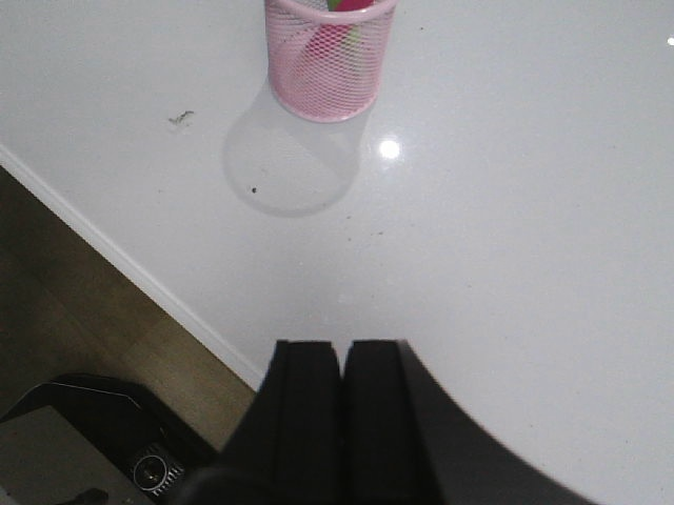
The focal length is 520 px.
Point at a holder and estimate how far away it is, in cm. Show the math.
Pixel: (329, 58)
Endpoints: (269, 61), (382, 61)
Size in pixels = 382 - 269 = 113 px
True size ≈ 7.3 cm
Depth = focal length · true size / size in pixels = 520 · 7.3 / 113 = 33.6 cm
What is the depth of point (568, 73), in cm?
40.0
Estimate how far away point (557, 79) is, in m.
0.40
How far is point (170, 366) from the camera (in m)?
0.99
